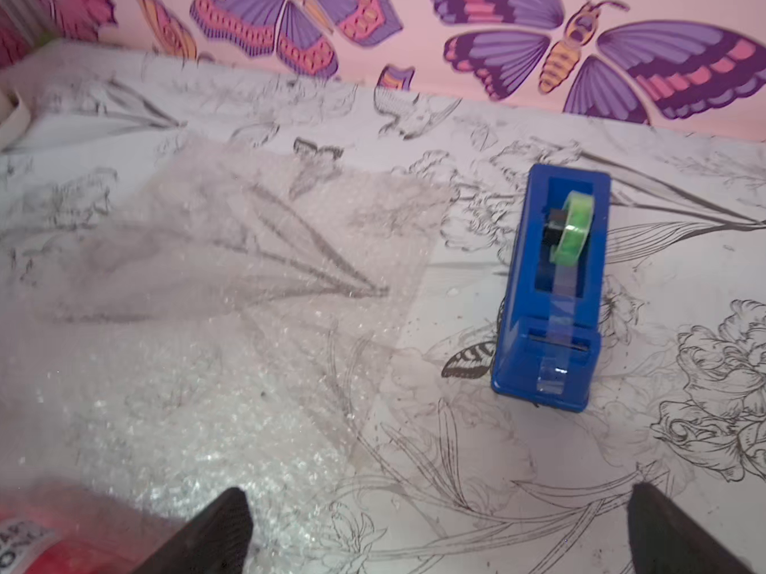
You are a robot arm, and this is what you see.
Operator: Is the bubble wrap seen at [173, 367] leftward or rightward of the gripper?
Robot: Left, that's it.
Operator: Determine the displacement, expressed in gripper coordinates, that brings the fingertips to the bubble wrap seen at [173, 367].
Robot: The hand-frame displacement from the fingertips to the bubble wrap seen at [173, 367] is 7.5 inches to the left, 3.2 inches down and 6.3 inches forward.
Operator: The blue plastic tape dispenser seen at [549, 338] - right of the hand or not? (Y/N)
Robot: Y
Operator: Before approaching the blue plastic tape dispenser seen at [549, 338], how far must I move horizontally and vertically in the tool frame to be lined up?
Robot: You'd move 2.3 inches to the right and 1.0 inches down.
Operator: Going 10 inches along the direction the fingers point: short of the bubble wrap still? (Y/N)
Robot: N
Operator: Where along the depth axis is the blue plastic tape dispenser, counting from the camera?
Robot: That's 8.1 inches.
